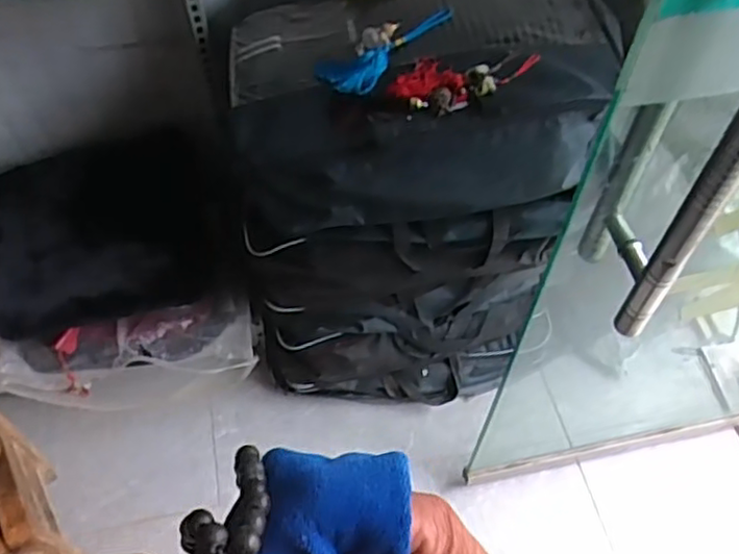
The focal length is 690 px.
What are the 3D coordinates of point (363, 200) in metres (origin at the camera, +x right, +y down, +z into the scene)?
(-0.010, -0.129, 1.157)

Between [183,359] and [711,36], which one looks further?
[183,359]

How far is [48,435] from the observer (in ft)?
5.340

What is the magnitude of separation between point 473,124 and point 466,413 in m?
0.791

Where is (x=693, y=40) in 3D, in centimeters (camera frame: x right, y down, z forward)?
(28.7, -21.0, 61.1)

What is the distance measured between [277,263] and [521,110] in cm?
55.2

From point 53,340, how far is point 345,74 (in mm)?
824

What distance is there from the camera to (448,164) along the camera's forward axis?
1.116 metres

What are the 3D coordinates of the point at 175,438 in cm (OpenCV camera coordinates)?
(-47.6, 39.8, 169.3)

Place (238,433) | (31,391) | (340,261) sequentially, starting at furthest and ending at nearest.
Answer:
(238,433), (31,391), (340,261)

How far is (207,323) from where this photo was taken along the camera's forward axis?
1.538m

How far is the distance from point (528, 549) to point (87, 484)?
1.060 m

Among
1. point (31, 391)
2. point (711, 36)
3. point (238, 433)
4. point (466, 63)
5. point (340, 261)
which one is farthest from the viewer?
point (238, 433)

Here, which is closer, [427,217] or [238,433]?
[427,217]

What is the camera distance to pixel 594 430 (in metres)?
1.635

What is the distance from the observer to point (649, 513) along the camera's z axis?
1.607 metres

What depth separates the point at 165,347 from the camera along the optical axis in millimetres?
1500

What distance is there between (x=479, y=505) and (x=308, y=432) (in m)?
0.437

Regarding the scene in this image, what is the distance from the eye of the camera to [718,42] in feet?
2.000

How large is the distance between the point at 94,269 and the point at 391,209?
675mm

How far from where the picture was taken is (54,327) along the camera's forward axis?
1.421 metres

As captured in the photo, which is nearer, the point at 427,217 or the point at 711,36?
the point at 711,36

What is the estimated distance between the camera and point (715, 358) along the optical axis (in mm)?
1732
